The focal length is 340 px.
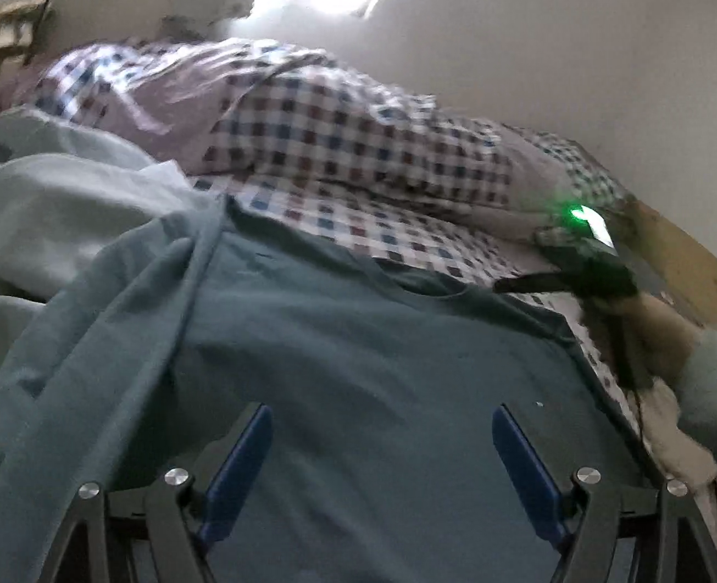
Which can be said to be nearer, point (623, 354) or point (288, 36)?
point (623, 354)

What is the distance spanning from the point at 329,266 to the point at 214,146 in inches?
12.40

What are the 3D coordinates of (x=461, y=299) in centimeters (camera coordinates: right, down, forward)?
(13.1, 0.9, 41.7)

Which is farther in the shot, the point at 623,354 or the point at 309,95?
the point at 309,95

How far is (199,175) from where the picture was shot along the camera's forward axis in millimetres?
477

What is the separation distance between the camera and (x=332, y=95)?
0.543 meters

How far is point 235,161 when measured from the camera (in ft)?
1.687

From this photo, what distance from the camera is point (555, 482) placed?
0.062 metres

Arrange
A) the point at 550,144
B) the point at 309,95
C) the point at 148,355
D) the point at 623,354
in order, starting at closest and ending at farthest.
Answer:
the point at 148,355 < the point at 623,354 < the point at 309,95 < the point at 550,144

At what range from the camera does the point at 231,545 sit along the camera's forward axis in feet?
0.352

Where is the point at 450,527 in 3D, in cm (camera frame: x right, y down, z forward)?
(5.4, 14.4, 16.4)

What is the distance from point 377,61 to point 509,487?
115.2cm

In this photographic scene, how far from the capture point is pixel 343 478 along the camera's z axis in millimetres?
174

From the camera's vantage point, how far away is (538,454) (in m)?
0.073

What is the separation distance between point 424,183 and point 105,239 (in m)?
0.597

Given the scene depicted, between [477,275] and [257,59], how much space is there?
556mm

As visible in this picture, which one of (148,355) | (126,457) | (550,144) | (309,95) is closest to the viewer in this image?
(126,457)

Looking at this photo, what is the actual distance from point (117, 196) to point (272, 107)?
425 millimetres

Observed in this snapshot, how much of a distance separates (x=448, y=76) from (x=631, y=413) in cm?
111.6

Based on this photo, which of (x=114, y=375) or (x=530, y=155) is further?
(x=530, y=155)

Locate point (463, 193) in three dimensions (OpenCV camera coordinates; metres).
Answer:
(0.224, -0.217, 0.690)

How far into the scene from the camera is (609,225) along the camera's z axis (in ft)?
2.758

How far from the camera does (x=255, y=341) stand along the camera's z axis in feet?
0.613
